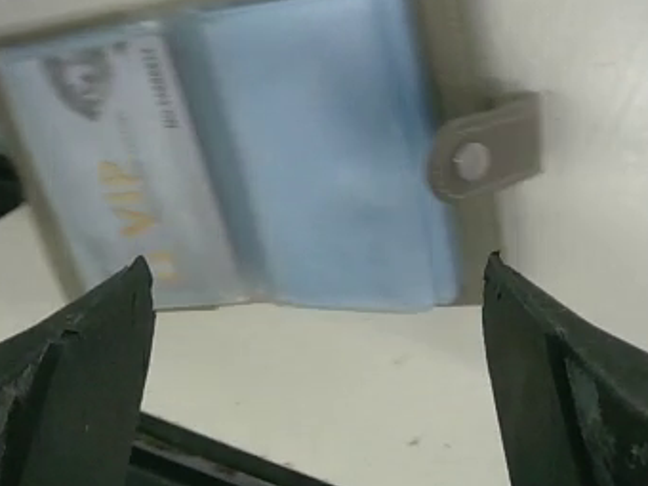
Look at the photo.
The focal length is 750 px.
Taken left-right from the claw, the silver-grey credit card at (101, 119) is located 0.07 meters to the left.
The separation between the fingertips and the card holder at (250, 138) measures 0.08 meters.
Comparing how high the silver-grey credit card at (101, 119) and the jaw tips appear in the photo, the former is higher.
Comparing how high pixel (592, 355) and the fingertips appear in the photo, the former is lower.
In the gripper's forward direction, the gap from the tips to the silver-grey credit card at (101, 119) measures 0.08 meters.
